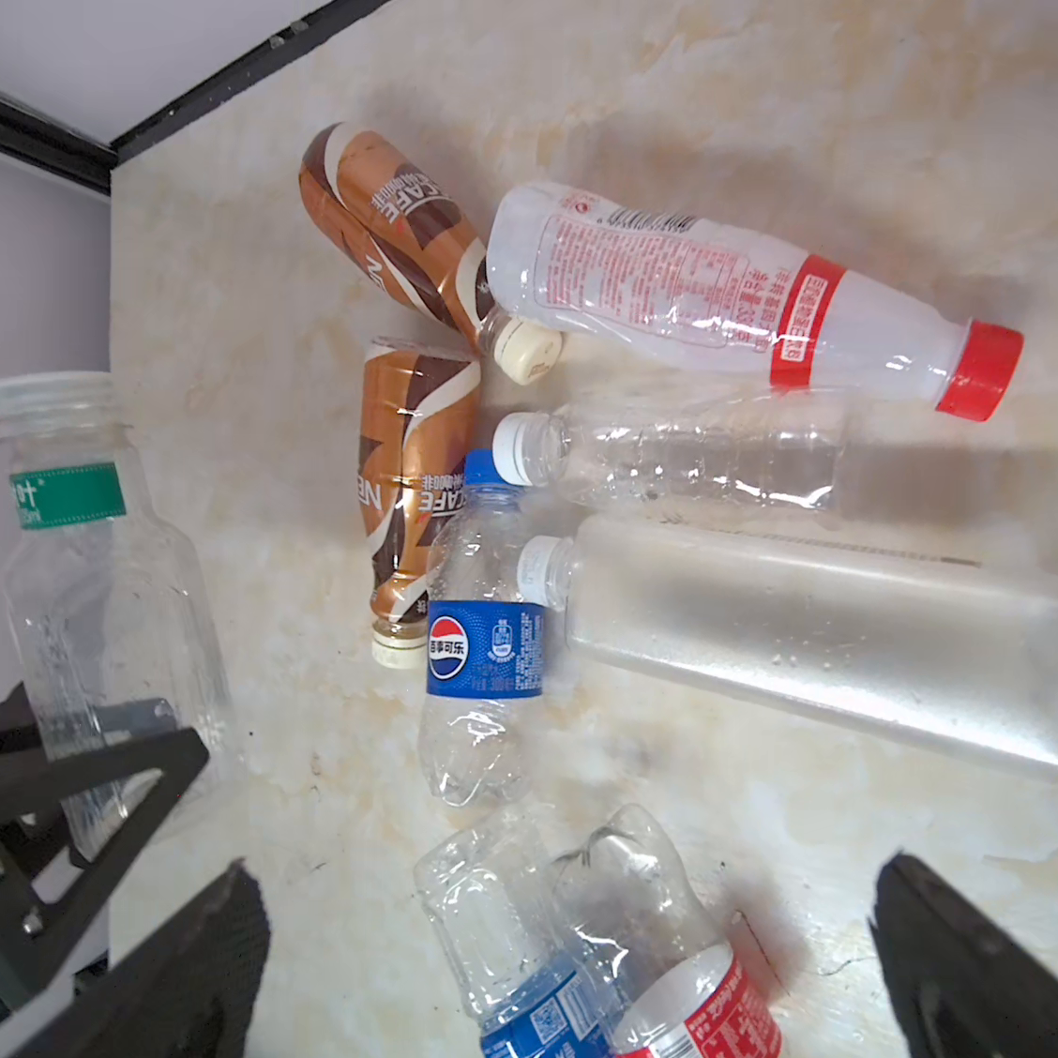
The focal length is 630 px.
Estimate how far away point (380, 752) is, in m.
0.394
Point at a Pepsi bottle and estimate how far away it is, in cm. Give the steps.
Location: (484, 642)
Endpoints: (428, 625), (543, 633)
Size in the image = √((543 - 428)² + (633 - 625)²) = 115 px
Actual size ≈ 5.4 cm
Depth = focal length · actual size / size in the image = 630 · 5.4 / 115 = 29.6 cm
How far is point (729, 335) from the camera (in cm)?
23.3
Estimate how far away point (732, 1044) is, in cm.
23.3
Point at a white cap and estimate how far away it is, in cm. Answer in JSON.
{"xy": [46, 400], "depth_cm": 20.8}
